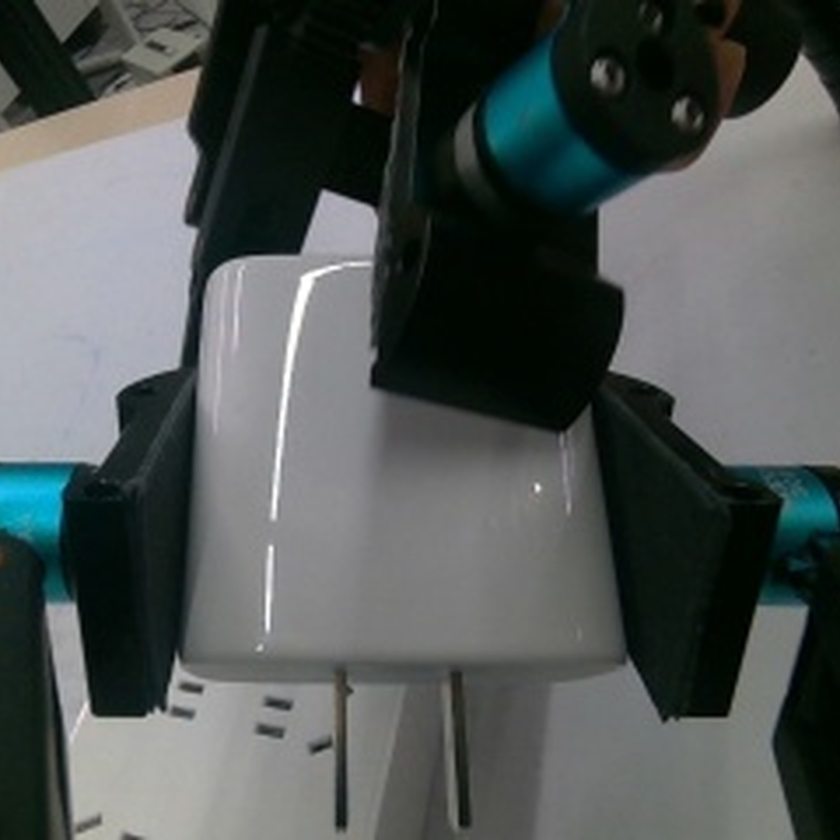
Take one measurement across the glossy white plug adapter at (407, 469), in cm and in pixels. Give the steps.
Real span ~ 4.4 cm
Edges: (197, 469), (596, 469)
Span in pixels = 596 - 197 = 399 px
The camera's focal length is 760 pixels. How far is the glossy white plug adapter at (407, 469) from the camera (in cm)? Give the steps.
Depth = focal length * real span / span in pixels = 760 * 4.4 / 399 = 8.4 cm
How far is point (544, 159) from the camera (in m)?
0.079
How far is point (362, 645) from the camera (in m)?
0.077
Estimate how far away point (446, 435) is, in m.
0.084
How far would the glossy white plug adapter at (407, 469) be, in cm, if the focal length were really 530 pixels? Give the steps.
Depth = focal length * real span / span in pixels = 530 * 4.4 / 399 = 5.8 cm
